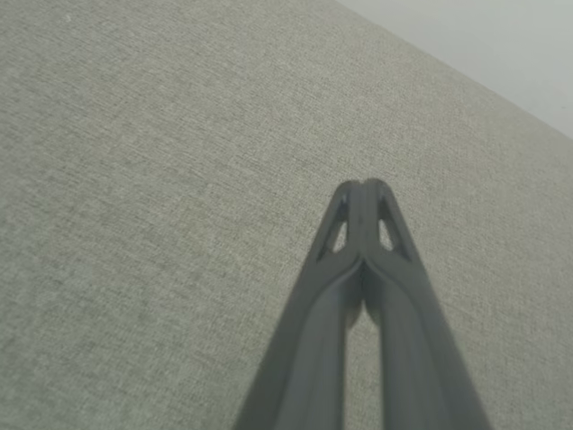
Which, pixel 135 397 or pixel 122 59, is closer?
pixel 135 397

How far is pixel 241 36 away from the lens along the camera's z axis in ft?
1.013

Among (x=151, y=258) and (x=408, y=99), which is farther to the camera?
(x=408, y=99)

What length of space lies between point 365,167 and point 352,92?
7.5 cm

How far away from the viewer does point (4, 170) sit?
20.0 centimetres

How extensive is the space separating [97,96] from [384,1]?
487mm

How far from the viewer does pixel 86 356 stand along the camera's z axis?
0.575ft

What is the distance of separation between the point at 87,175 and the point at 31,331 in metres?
0.066

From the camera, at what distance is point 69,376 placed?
0.562 feet

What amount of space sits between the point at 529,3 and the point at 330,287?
2.048 feet

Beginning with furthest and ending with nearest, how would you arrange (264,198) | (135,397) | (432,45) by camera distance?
(432,45), (264,198), (135,397)

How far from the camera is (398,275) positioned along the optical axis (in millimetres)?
77

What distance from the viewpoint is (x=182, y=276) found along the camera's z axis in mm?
197

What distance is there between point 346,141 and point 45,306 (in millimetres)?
174

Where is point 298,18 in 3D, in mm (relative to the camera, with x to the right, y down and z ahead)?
(9, -164, 359)

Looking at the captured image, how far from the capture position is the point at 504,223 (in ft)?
0.916

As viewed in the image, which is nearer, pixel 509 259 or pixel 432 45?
pixel 509 259

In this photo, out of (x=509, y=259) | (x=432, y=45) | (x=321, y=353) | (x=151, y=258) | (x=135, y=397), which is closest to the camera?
(x=321, y=353)

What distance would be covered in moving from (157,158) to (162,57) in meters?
0.078

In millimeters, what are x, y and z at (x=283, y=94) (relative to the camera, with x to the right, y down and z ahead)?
(-2, -78, 283)

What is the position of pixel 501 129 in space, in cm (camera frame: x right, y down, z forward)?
(19.1, -7.6, 36.3)

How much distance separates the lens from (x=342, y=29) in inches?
14.80

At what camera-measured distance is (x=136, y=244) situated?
0.652 feet
